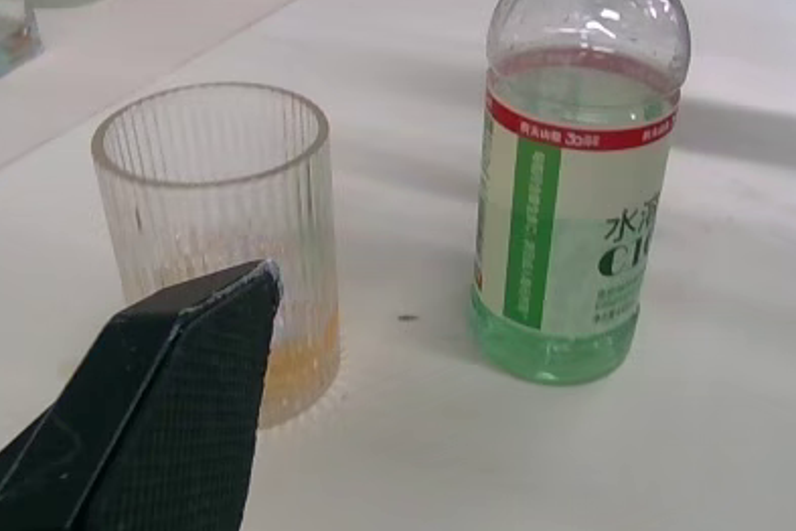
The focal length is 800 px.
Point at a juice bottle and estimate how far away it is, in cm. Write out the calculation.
Pixel: (588, 39)
Endpoints: (489, 61), (685, 74)
Size in the image = sqrt((685 - 489)**2 + (74 - 61)**2) = 196 px
True size ~ 5.8 cm
Distance = focal length * true size / size in the image = 800 * 5.8 / 196 = 23.7 cm
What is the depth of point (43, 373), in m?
0.276
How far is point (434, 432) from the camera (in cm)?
26.3
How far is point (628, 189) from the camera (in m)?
0.245
